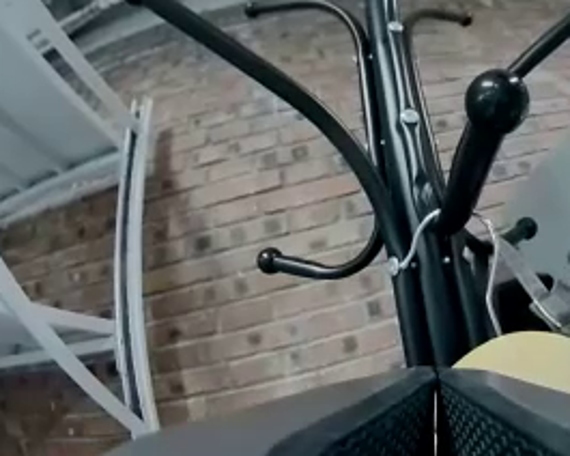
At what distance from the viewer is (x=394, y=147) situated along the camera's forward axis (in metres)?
0.215

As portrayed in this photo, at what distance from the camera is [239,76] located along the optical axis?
98.0 centimetres

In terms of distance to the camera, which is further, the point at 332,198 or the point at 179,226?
the point at 179,226

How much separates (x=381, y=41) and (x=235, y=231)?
1.969ft

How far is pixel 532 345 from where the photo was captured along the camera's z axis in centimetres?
10.1

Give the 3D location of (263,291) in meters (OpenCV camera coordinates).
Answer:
(-0.048, 0.134, 0.723)

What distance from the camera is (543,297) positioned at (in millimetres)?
170

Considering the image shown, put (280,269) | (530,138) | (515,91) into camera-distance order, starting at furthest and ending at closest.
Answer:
(530,138), (280,269), (515,91)

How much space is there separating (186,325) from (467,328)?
0.688 metres

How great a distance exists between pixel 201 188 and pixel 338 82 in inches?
18.25

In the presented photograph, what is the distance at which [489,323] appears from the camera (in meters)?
0.161

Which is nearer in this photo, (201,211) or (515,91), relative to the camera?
(515,91)

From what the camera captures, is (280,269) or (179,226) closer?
(280,269)

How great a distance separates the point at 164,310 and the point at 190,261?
12.4 centimetres

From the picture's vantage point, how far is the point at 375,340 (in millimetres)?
619

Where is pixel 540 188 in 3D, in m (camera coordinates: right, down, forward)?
(0.405, -0.065, 0.410)

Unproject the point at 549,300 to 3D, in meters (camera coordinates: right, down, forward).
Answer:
(0.173, 0.054, 0.167)

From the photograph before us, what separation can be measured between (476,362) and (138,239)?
75.3 centimetres

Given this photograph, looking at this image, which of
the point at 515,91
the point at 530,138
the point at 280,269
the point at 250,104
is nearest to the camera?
the point at 515,91

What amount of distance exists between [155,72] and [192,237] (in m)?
0.639

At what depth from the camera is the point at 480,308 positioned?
0.539 feet

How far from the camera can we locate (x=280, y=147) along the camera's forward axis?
84.2 cm

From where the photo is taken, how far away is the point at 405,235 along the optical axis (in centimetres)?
19.7
